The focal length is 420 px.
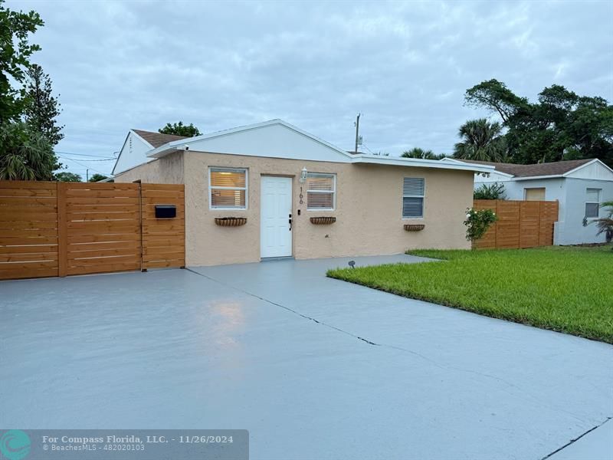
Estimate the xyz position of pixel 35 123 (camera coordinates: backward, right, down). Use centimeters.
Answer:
(-2114, -1378, -544)

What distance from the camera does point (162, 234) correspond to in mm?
8984

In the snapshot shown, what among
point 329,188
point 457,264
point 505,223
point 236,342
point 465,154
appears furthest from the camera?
point 465,154

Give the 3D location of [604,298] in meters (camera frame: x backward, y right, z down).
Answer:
(-6.10, 4.38, 1.01)

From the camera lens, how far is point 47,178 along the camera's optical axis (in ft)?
36.8

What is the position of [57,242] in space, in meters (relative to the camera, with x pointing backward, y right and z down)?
(-8.01, -4.80, 0.24)

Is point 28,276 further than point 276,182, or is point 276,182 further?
point 276,182

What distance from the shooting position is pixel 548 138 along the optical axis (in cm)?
2958

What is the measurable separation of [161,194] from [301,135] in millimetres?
3888

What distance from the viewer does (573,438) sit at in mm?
2590

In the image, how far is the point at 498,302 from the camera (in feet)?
19.3

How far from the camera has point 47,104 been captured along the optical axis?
23250 millimetres

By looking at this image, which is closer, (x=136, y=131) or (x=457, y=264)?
(x=457, y=264)

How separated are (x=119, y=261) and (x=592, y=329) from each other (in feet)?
26.6

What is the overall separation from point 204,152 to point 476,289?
6336mm

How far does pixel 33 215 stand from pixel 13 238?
532 mm

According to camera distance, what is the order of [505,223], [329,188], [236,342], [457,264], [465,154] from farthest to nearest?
[465,154]
[505,223]
[329,188]
[457,264]
[236,342]

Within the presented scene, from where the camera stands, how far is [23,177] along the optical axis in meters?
10.4

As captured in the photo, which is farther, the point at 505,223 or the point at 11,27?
the point at 505,223

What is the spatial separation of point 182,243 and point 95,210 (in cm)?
187

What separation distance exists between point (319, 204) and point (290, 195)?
0.95 m

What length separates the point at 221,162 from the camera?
9.62 m

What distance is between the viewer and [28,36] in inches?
247
